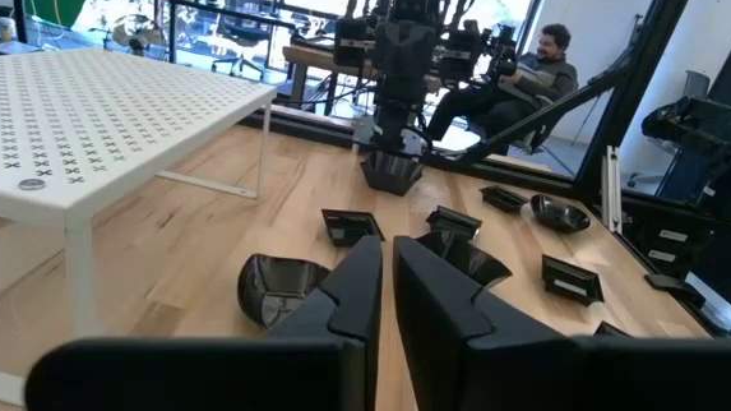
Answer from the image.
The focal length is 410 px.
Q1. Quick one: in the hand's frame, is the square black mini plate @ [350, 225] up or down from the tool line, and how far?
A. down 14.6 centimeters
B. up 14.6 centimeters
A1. A

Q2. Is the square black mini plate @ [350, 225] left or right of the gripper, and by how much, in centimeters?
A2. left 1.2 centimeters

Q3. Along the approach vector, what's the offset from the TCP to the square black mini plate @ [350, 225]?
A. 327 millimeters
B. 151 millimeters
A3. A

